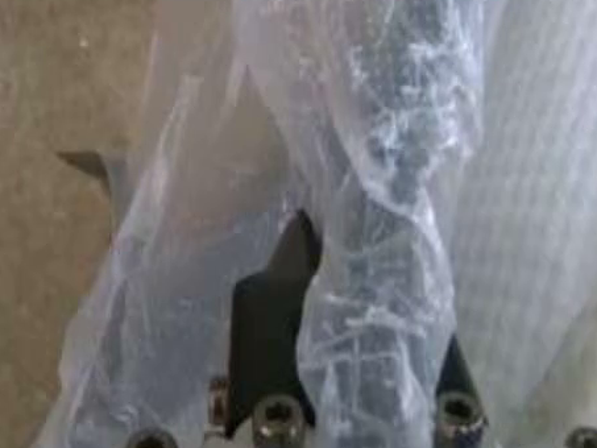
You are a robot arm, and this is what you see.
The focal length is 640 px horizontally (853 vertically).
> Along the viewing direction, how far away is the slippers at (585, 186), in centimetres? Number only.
14.3
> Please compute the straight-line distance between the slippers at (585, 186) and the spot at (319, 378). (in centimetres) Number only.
7.7
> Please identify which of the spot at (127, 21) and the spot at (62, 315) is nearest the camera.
spot at (62, 315)
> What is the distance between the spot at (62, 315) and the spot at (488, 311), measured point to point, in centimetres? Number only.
35.2
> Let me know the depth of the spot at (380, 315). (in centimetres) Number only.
10.1
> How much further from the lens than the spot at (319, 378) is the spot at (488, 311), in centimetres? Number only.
4.2
